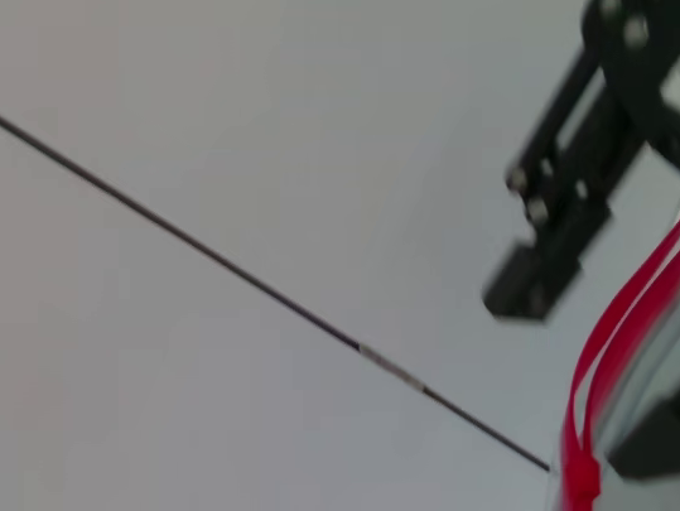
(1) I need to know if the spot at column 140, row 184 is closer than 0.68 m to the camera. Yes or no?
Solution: yes
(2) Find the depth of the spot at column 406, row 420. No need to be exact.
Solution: approximately 0.40 m
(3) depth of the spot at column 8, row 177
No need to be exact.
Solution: approximately 0.32 m
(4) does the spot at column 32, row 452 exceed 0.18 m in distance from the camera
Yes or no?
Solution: yes
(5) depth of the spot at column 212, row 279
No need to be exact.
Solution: approximately 0.35 m
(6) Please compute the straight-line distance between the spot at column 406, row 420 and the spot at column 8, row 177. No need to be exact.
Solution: approximately 0.22 m
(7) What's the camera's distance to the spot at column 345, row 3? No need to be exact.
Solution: approximately 0.36 m
